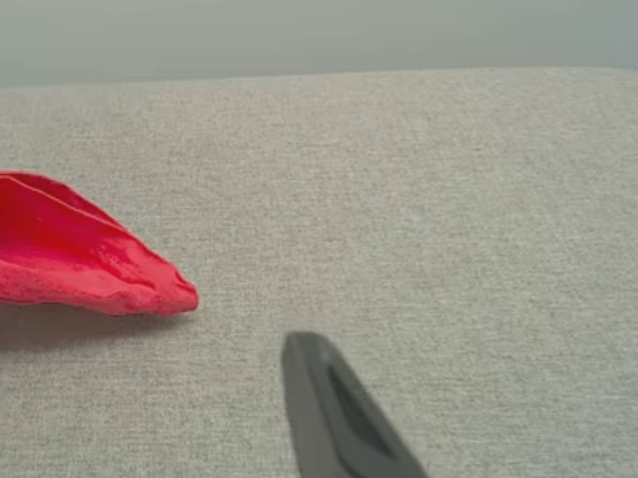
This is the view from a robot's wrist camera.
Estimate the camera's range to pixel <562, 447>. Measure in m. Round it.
0.28
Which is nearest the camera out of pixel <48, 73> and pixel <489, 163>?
pixel <489, 163>
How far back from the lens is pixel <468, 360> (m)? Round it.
0.30
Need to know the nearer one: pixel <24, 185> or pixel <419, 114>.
pixel <24, 185>
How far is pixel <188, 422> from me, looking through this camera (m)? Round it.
0.25
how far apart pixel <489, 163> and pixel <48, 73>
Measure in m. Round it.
0.42
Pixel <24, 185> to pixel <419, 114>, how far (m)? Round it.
0.24
